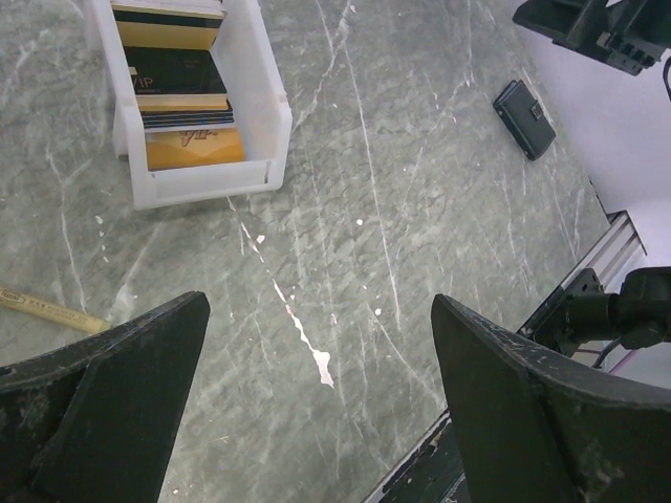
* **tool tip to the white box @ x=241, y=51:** 279 mm
